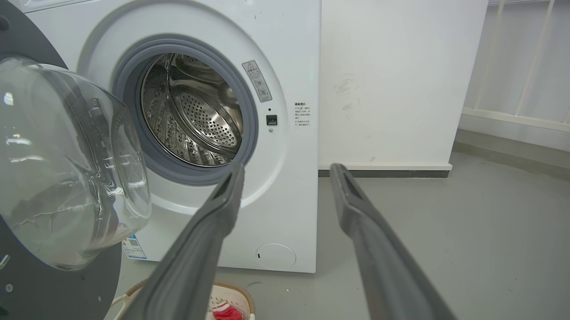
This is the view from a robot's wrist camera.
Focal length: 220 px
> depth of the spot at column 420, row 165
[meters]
1.062 meters.
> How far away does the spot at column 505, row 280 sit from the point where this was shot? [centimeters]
That's 58.6 centimeters.
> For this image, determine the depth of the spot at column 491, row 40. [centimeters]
The depth is 112.1 centimeters.
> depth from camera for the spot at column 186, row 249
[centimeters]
It's about 6.8 centimeters away.
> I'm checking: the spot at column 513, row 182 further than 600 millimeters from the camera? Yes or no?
Yes
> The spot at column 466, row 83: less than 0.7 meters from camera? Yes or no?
No
